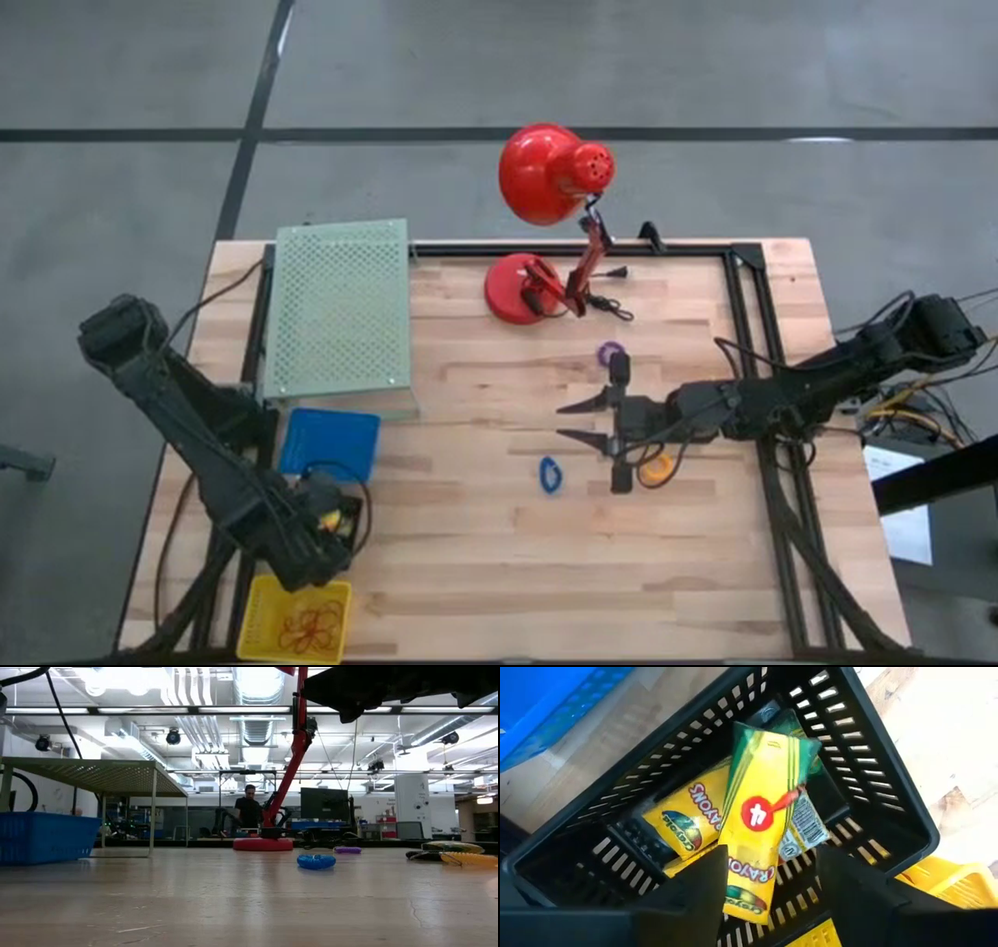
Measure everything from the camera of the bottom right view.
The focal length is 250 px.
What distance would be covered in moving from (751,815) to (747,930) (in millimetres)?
74

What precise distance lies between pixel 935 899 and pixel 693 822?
0.342 feet

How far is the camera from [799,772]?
0.321ft

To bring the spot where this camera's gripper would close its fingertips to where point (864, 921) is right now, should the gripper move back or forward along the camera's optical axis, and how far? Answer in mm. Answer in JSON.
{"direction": "back", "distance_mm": 39}

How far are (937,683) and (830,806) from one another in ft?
0.295

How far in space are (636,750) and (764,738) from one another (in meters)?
0.047

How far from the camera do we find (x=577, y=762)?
0.456 feet

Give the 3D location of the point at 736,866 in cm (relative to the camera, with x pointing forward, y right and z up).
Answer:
(11.4, -0.6, -2.5)

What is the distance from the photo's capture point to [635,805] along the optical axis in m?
0.148

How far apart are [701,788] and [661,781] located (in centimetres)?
3.1

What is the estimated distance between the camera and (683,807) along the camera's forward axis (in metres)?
0.129

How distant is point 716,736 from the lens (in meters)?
0.137

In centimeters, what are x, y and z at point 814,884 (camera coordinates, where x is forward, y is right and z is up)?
(13.5, 3.4, -4.0)

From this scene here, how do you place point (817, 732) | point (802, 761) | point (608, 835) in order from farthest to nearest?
point (608, 835)
point (817, 732)
point (802, 761)

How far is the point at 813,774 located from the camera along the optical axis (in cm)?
14.7

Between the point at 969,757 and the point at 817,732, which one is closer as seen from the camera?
the point at 817,732

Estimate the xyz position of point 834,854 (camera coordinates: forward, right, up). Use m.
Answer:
(0.093, 0.031, -0.017)

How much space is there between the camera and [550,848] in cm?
10.8

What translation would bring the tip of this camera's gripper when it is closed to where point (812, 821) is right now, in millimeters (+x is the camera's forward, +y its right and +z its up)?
(30, 24, 12)

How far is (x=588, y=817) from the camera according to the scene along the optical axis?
11.3cm

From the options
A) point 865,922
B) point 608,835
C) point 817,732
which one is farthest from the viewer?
point 608,835

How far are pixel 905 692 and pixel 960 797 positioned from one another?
0.081 m

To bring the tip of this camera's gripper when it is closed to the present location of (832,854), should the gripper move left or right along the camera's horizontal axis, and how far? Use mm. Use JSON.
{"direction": "right", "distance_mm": 20}

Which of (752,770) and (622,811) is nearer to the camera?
(752,770)

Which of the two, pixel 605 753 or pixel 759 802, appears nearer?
pixel 759 802

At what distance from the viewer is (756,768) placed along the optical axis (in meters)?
0.100

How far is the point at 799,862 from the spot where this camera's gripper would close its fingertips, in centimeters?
4.8
